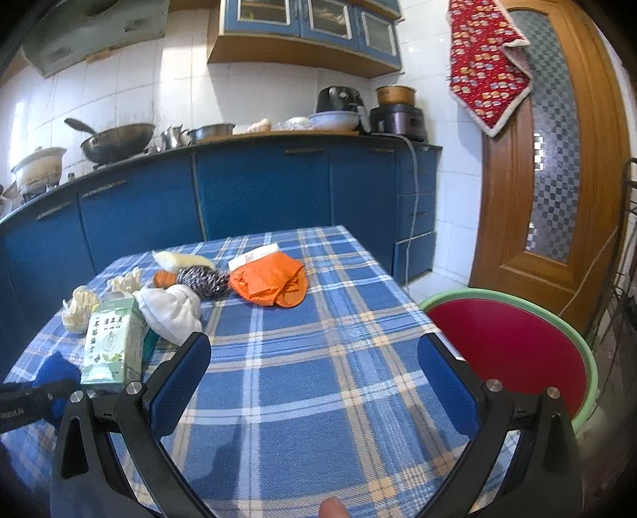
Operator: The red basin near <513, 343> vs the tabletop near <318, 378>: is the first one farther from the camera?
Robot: yes
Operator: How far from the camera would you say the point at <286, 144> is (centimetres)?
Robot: 72.8 centimetres
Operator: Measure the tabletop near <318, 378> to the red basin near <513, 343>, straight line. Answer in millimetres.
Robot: 299 millimetres
